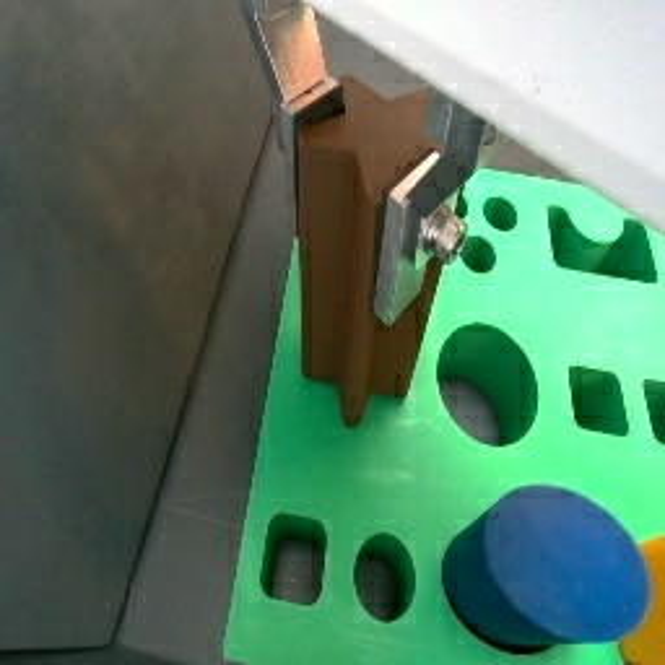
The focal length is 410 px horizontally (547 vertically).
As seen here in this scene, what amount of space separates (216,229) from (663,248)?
28.5 cm

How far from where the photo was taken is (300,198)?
14.0 centimetres

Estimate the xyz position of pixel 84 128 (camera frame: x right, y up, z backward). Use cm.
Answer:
(-13.5, 8.7, -22.6)

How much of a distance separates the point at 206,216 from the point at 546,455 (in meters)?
0.23

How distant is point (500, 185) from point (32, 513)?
29.1cm

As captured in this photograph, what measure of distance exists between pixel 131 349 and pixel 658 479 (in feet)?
0.90

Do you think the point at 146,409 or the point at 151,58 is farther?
the point at 151,58

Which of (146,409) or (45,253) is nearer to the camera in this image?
(45,253)

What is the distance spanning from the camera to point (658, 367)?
8.41 inches

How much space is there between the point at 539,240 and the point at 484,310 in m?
0.06

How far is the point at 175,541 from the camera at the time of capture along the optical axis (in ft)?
0.74

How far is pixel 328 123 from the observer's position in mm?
134

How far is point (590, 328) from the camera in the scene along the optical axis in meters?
0.22

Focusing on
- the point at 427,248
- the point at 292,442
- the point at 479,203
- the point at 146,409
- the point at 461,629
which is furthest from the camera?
the point at 479,203

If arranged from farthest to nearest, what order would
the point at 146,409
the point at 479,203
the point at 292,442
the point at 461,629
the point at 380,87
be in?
the point at 380,87 > the point at 479,203 > the point at 146,409 > the point at 292,442 > the point at 461,629

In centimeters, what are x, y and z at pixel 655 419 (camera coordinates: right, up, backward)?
(18.5, -3.5, -22.5)

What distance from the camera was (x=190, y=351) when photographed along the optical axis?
0.26 m

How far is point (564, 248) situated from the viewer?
0.26 metres

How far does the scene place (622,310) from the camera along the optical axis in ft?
0.75

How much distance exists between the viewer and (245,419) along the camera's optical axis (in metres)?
0.25

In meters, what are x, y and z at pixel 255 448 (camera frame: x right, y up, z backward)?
(-0.041, -0.051, -0.245)

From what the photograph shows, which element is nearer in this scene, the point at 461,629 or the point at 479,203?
the point at 461,629
